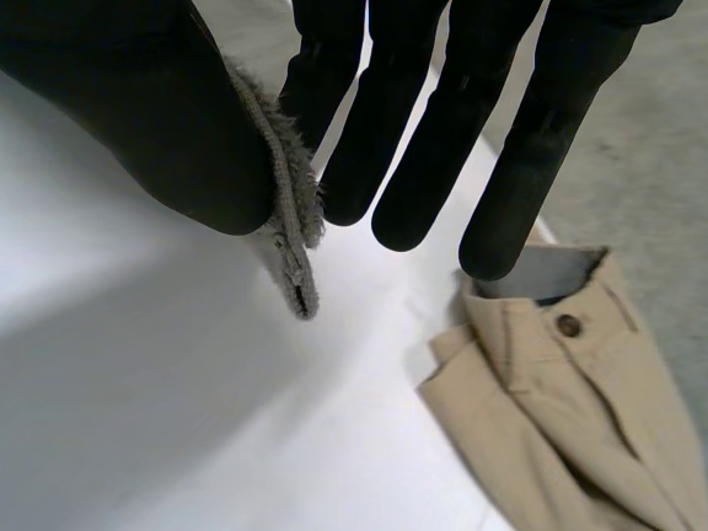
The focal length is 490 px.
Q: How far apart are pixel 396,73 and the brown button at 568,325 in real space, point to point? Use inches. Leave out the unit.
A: 10.5
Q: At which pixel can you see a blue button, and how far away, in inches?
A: can't see any blue button
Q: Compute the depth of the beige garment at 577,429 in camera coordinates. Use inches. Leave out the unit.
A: 11.4
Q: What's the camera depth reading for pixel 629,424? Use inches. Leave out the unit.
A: 12.3
